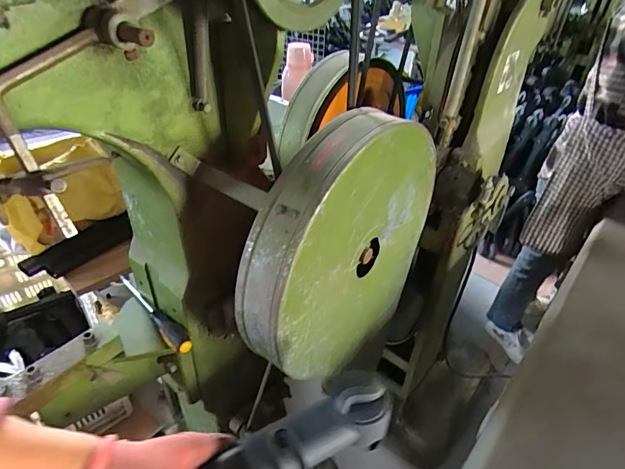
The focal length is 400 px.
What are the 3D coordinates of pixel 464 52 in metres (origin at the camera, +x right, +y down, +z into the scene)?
(0.291, -0.348, 0.769)

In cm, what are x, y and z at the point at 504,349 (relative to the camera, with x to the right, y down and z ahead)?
(81.0, 48.7, 169.9)

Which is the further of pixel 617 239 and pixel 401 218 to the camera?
pixel 617 239

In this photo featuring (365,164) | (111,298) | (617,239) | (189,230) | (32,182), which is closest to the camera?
(32,182)

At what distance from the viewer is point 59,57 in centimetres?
35.3

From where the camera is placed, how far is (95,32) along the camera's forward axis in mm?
377

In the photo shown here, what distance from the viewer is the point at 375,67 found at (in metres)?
0.873

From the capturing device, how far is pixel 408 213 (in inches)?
27.33

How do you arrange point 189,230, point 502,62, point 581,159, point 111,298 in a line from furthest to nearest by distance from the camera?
point 111,298 > point 581,159 > point 502,62 > point 189,230

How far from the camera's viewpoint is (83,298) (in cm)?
126.3

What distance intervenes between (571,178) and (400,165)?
3.151 feet

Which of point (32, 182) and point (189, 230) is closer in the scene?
point (32, 182)

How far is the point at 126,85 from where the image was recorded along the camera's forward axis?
438 mm

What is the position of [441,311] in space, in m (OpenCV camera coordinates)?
(0.376, 0.226, 1.177)

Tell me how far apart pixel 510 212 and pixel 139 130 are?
82.35 inches

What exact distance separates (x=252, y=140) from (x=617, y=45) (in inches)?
41.85

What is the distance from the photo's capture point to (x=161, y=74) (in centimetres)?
47.4

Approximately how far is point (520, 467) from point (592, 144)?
98.6 centimetres

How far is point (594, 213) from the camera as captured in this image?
1.255 m

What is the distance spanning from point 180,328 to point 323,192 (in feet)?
1.248

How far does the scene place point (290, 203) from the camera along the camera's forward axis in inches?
18.36

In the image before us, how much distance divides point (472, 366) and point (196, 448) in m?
1.420
